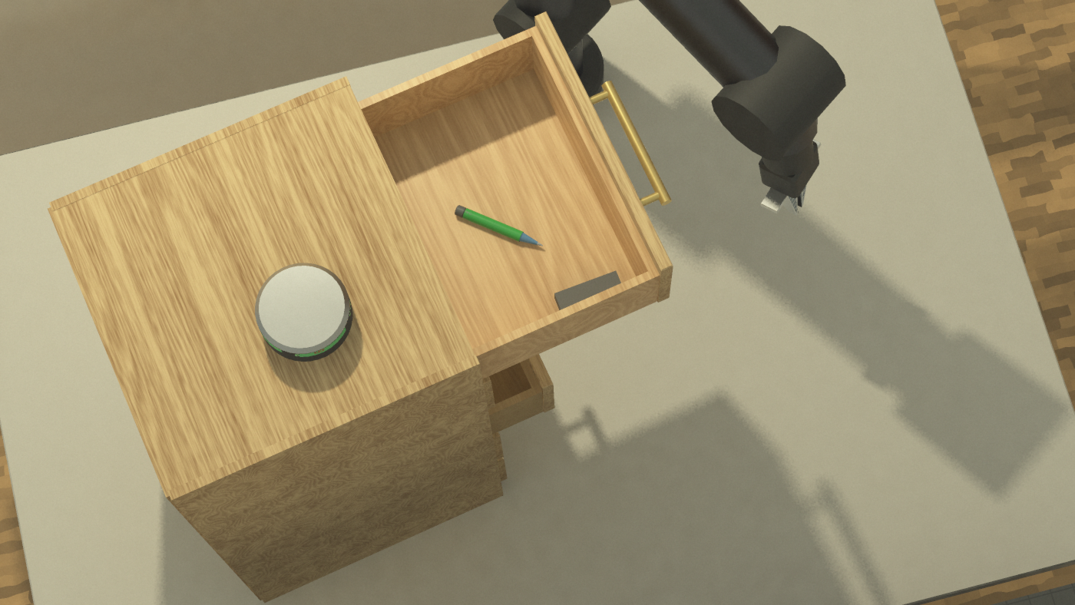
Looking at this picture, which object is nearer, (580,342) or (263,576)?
(263,576)

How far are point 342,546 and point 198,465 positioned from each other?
47.7 cm

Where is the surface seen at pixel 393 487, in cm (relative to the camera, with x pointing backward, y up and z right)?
(-222.4, -19.2, -14.9)

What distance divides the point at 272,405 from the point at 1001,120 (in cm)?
188.3

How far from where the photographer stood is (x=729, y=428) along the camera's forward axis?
2.507 m

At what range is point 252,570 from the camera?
7.504 ft

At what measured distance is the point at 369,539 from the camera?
7.856 ft

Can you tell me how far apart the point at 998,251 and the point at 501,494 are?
25.95 inches

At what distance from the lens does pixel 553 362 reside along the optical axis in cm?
253.5

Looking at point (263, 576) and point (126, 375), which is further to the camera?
point (263, 576)

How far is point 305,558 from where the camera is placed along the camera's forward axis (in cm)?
234.3

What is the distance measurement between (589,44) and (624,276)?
0.612m

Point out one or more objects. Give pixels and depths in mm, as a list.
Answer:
- pen (494, 225): 2081 mm

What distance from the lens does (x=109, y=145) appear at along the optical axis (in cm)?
262.7

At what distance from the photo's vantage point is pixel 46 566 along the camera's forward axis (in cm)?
247.7

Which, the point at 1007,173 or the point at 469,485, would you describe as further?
the point at 1007,173

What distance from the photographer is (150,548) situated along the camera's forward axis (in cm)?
248.0

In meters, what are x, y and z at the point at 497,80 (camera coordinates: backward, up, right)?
(-2.127, 0.219, -0.039)
